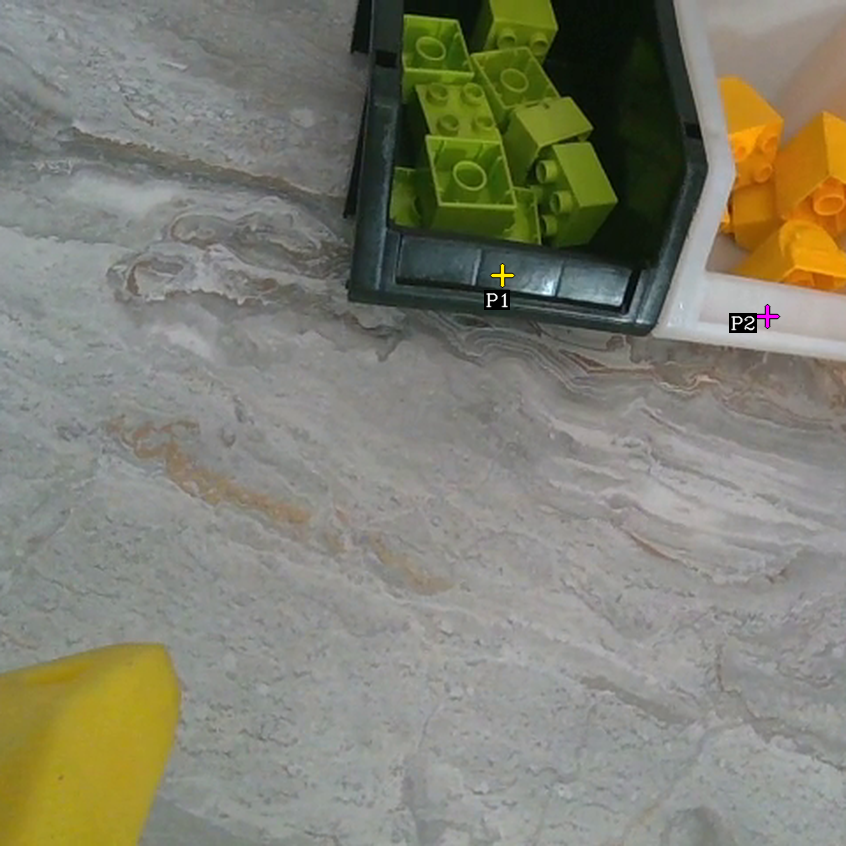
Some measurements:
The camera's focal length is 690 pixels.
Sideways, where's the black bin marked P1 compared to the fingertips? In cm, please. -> left 0.6
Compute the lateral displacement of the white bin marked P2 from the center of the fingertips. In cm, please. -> right 10.3
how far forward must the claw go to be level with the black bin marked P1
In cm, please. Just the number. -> 18.1
